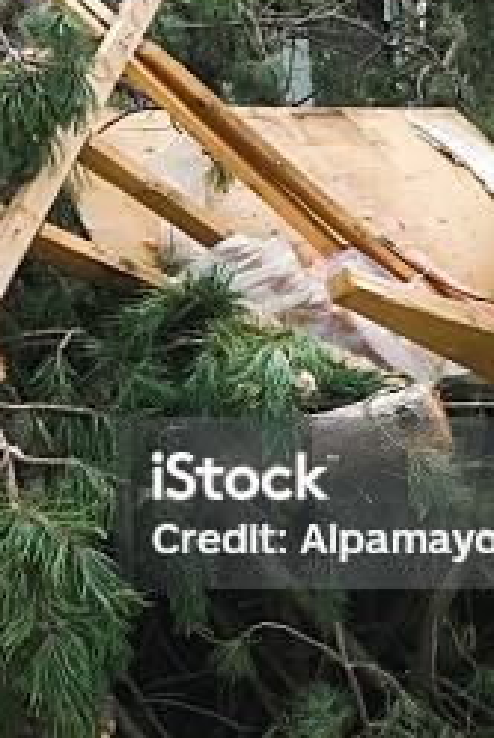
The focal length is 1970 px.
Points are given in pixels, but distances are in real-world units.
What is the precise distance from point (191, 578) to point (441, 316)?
2.03ft

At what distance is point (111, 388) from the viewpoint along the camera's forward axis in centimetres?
320

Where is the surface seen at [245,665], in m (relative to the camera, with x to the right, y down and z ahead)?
(0.00, 0.48, 3.24)

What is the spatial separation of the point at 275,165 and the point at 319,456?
855 millimetres

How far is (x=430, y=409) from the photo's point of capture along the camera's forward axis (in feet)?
10.7

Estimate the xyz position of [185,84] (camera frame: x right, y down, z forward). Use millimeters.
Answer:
(-117, -542, 3739)

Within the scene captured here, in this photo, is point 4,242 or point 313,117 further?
point 313,117

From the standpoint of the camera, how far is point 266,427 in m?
3.16

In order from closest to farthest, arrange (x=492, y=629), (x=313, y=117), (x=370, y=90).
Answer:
(x=492, y=629), (x=313, y=117), (x=370, y=90)

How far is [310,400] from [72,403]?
15.4 inches

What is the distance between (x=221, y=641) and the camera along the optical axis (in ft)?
10.9

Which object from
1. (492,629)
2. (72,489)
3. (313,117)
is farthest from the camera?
(313,117)

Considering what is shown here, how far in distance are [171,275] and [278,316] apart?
0.23 metres

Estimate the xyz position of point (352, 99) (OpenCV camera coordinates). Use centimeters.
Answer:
(31, -80, 580)

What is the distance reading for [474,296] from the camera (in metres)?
4.01

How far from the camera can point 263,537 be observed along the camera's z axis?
328 cm

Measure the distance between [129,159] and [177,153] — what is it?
38cm

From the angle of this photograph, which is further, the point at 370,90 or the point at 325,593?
the point at 370,90

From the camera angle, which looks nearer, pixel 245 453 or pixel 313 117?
pixel 245 453

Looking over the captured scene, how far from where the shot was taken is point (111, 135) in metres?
4.18

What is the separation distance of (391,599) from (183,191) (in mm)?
1026

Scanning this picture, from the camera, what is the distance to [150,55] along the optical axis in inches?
144

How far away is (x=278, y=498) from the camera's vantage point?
10.6 ft
